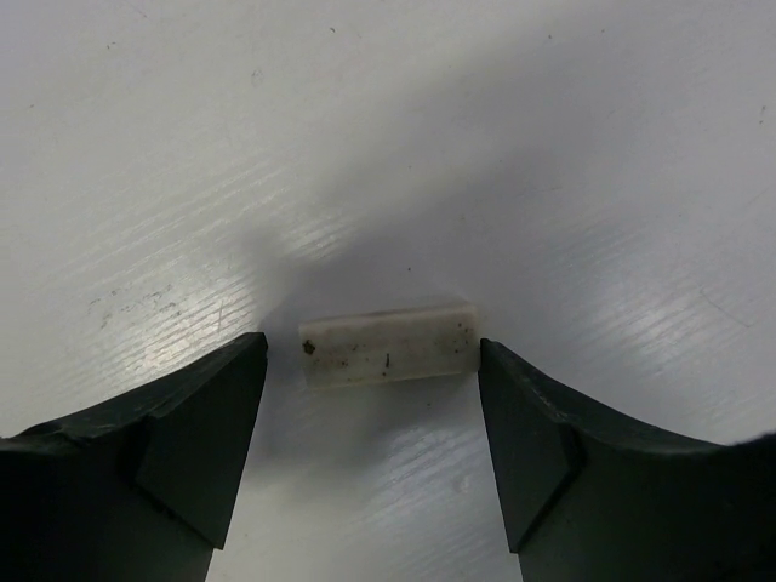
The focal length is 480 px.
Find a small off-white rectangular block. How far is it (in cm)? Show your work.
Pixel: (386, 346)
Edge pixels: (303, 356), (478, 335)
Size in the image = sqrt((478 - 303)^2 + (356 - 335)^2) = 176 px
Actual size: about 5.3 cm
Depth = focal length * actual size / size in the image = 480 * 5.3 / 176 = 14.5 cm
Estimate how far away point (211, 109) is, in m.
0.141
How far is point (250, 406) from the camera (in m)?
0.136
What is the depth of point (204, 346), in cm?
15.1
